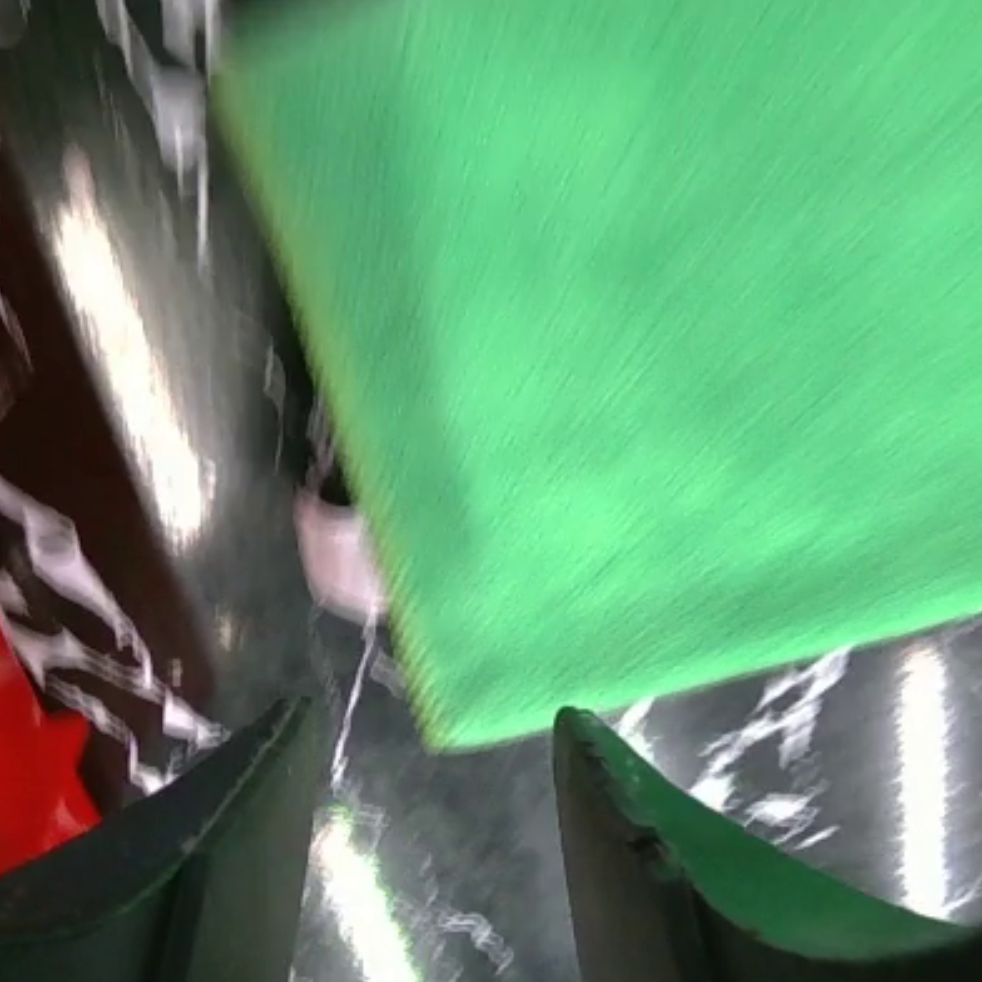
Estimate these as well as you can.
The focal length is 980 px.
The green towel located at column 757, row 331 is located 93 millimeters from the end effector's fingertips.
